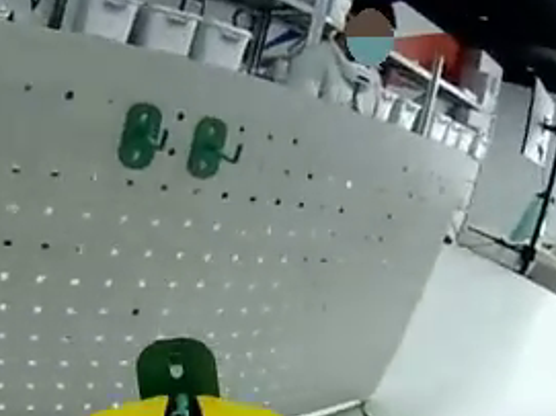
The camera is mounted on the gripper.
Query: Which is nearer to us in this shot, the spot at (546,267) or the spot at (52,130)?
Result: The spot at (52,130)
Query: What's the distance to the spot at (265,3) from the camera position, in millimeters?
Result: Around 2719 millimetres
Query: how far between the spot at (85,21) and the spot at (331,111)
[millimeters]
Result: Around 1934 millimetres
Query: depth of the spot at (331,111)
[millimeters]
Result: Around 360 millimetres
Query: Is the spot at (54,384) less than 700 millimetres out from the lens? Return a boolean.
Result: True
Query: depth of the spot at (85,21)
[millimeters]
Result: Around 1821 millimetres
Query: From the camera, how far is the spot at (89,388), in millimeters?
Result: Around 318 millimetres
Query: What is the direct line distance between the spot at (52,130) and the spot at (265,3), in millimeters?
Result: Around 2818 millimetres
